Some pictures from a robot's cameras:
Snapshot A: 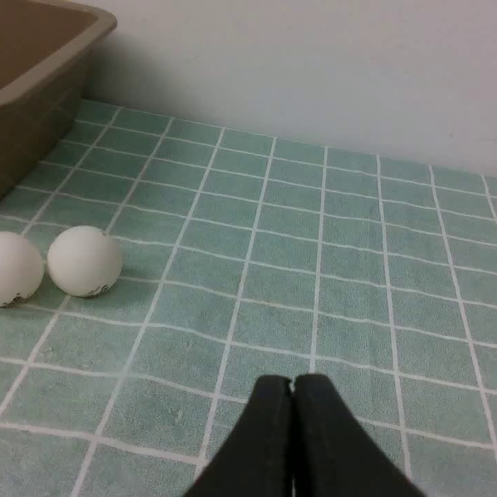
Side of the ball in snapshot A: left.
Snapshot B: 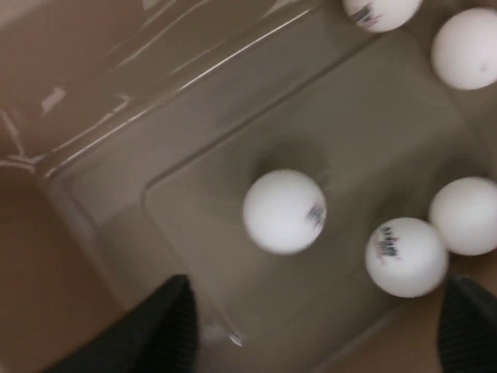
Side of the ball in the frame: right.
